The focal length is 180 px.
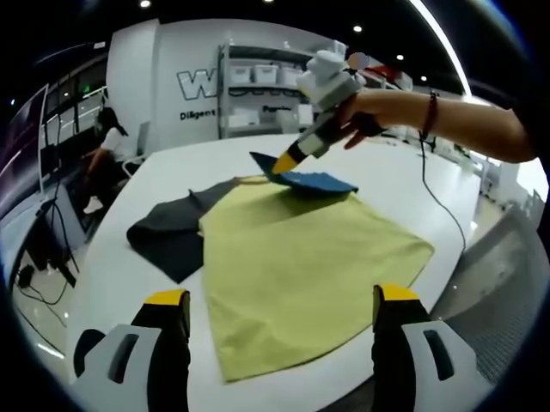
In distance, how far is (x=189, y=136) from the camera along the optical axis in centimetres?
229.3

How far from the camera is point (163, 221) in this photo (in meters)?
0.292

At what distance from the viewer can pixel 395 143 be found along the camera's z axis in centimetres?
140.0

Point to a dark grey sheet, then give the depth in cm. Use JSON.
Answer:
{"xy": [168, 231], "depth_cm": 26.6}

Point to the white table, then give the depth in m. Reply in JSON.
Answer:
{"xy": [412, 184], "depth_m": 0.506}

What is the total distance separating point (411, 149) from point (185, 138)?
2769mm

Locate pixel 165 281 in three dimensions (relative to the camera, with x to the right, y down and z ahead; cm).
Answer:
(-15.0, 10.0, 19.3)

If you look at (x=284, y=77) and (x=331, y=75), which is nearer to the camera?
(x=331, y=75)

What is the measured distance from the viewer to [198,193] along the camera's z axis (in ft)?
1.307

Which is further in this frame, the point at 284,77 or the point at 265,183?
the point at 284,77

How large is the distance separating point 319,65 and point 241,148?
683mm

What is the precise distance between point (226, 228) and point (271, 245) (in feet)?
0.274

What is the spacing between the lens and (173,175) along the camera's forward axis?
1.708 ft

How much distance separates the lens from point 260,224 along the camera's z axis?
0.999 ft

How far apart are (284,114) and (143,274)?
220.6cm

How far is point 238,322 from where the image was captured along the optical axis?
0.511 feet

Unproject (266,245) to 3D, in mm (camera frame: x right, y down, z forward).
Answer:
(-17, 58, 261)

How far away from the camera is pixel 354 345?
5.18 inches

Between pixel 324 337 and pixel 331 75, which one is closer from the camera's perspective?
pixel 324 337

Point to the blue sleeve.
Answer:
[314, 180]
